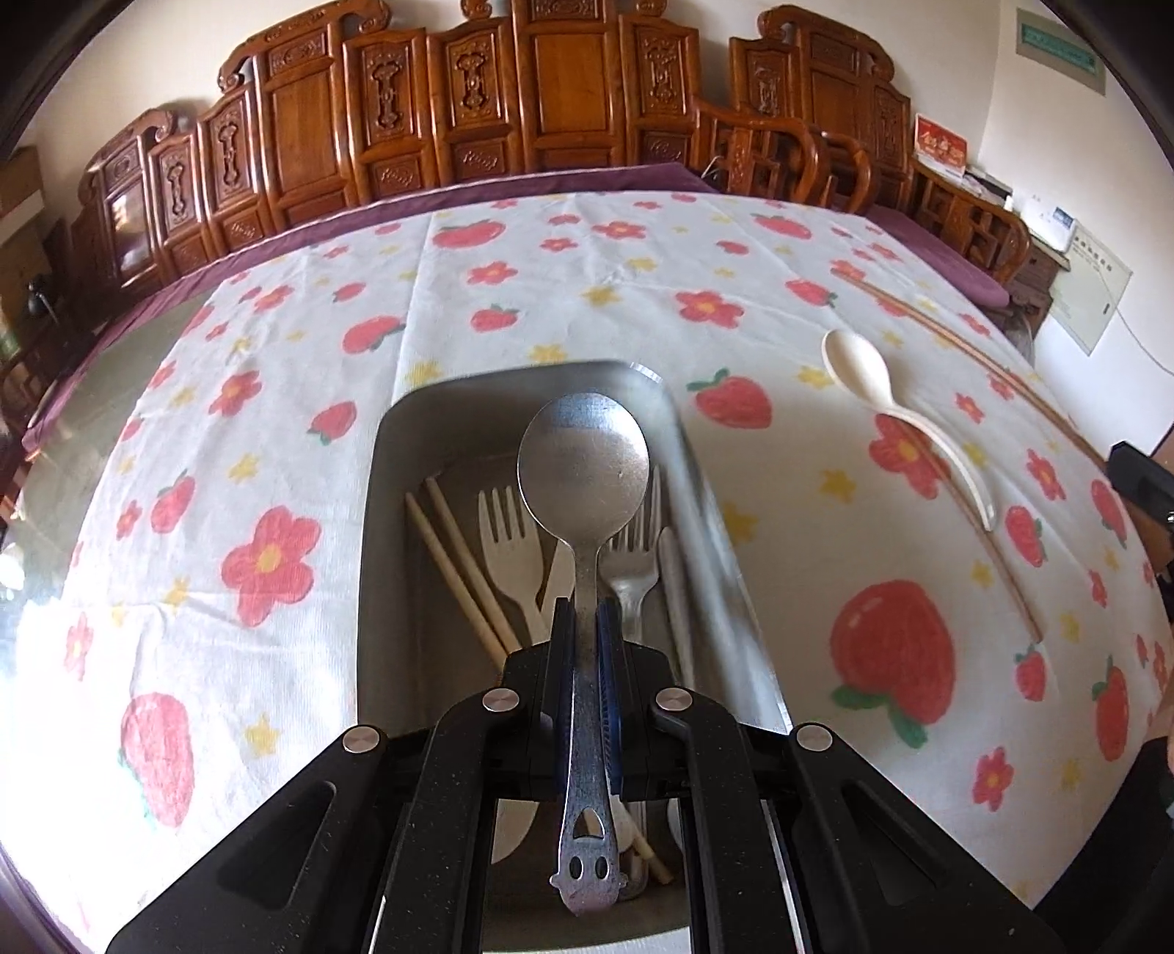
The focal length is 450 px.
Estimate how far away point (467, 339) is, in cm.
29.4
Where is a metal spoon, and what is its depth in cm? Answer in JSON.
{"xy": [585, 452], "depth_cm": 14.7}
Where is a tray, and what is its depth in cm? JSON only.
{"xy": [458, 432], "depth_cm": 20.7}
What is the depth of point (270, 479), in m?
0.224
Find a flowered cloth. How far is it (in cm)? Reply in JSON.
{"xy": [899, 643], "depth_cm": 16.9}
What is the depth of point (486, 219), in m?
0.438
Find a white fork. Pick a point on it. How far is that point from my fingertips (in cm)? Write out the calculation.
Where the fingertips would meet: pixel (585, 617), depth: about 13.1 cm
White fork: pixel (511, 548), depth: about 18.8 cm
Forward = object depth - fingertip depth = 18.8 - 13.1 = 5.7 cm
Right of the fingertips: about -3.1 cm
Down from the fingertips: about -1.4 cm
Straight-line distance = sqrt(forward^2 + right^2 + down^2) = sqrt(5.7^2 + (-3.1)^2 + (-1.4)^2) = 6.6 cm
